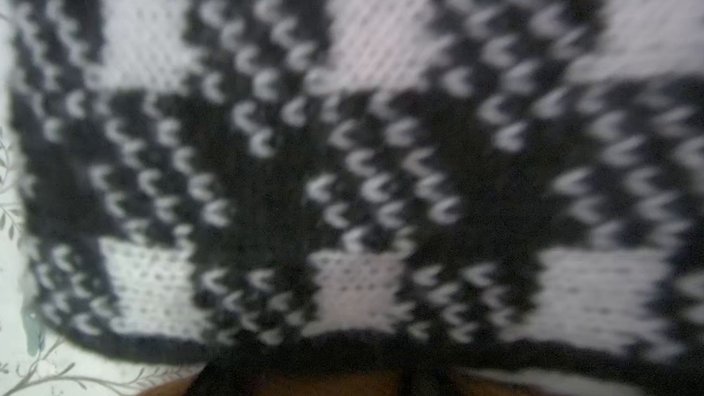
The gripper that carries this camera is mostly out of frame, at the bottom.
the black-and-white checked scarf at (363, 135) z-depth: 57mm
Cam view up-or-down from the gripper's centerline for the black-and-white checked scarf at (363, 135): Up
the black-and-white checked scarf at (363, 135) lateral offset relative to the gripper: 7mm right
